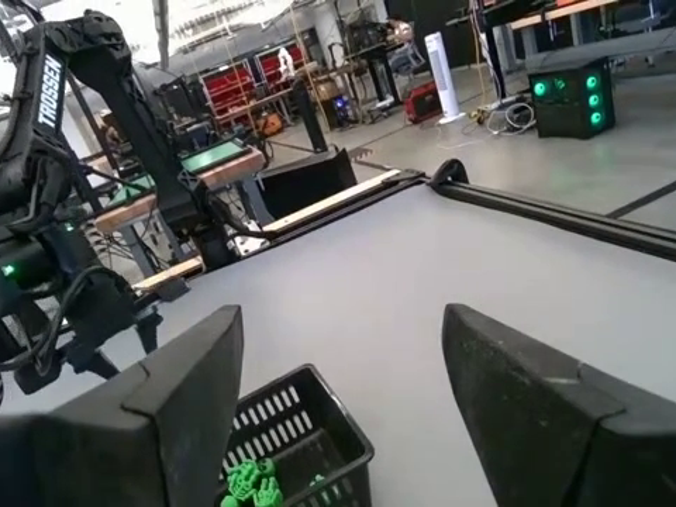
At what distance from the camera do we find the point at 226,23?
418.3cm

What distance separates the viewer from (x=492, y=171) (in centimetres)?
317.2

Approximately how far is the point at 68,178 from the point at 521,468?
451 millimetres

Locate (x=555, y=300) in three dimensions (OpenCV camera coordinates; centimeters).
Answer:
(18.7, 4.1, 41.1)

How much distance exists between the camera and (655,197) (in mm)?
2174

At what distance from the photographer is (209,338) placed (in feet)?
0.267

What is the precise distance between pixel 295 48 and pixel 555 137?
254.7cm

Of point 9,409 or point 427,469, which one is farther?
point 9,409

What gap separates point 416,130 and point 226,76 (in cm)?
194.4

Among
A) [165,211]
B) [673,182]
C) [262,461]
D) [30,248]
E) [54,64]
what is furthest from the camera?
[673,182]

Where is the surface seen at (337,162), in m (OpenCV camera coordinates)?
(-0.010, -0.528, 2.663)

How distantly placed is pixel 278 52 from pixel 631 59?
9.508 ft

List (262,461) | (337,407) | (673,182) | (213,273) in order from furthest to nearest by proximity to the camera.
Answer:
1. (673,182)
2. (213,273)
3. (262,461)
4. (337,407)

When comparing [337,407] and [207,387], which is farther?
[337,407]

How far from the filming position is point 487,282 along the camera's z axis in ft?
1.539

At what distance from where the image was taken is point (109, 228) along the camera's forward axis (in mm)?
1800

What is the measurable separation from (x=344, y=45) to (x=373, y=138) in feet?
3.174

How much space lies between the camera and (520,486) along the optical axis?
7.9cm

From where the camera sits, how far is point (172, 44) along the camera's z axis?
13.411 feet

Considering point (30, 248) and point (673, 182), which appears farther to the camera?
point (673, 182)

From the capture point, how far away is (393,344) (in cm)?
42.9

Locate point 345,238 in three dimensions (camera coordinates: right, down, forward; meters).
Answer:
(0.010, -0.023, 0.698)

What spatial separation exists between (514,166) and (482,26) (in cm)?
133.0
